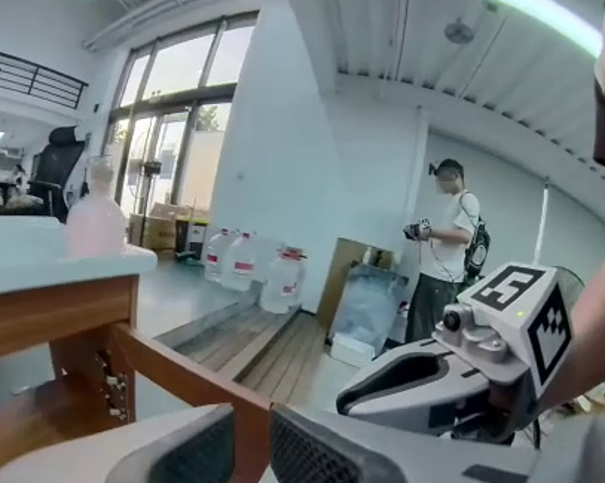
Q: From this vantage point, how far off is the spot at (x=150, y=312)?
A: About 0.97 m.
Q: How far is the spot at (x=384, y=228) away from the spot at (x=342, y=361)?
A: Roughly 1.44 m.
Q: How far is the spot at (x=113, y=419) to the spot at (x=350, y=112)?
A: 3.07 m
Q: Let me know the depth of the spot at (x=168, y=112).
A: 3.35 m, roughly.
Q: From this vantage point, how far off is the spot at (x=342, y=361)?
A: I'd estimate 1.69 m.
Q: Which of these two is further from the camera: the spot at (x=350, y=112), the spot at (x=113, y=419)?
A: The more distant is the spot at (x=350, y=112).
